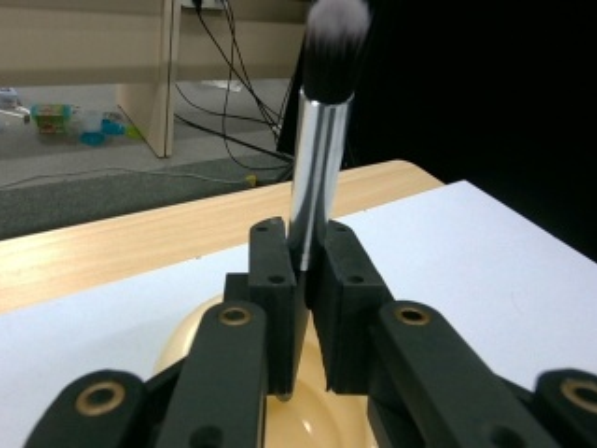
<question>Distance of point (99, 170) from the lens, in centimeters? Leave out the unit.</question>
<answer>148.7</answer>
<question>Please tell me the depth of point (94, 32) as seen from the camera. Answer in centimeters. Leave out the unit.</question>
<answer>120.6</answer>
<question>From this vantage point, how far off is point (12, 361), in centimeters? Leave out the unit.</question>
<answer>22.5</answer>
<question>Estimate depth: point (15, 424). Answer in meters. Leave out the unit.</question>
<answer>0.200</answer>
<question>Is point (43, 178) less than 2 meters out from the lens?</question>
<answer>yes</answer>
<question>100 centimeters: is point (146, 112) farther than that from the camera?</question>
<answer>yes</answer>
